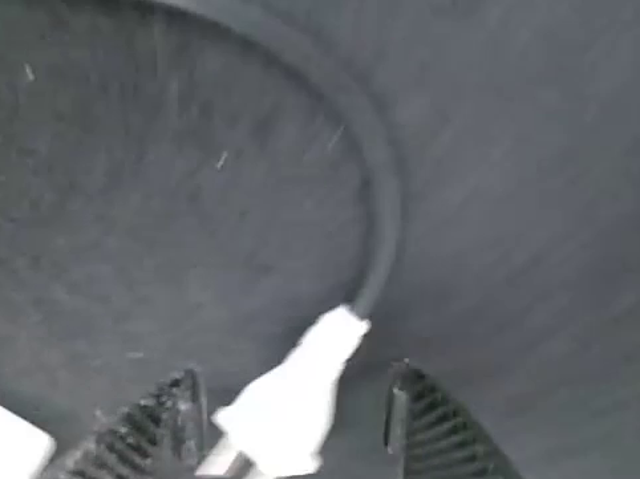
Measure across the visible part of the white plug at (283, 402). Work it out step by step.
Physical size ≈ 2.2 cm
Edge pixels: (260, 376), (322, 444)
Size in the image = sqrt((322 - 260)^2 + (444 - 376)^2) = 92 px
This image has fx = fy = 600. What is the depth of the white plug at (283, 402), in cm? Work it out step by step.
Depth = focal length * physical size / size in the image = 600 * 2.2 / 92 = 14.3 cm
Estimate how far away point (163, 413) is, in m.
0.111
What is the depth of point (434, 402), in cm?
11.2
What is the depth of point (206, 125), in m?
0.123
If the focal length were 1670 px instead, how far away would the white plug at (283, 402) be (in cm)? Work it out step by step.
Depth = focal length * physical size / size in the image = 1670 * 2.2 / 92 = 39.9 cm
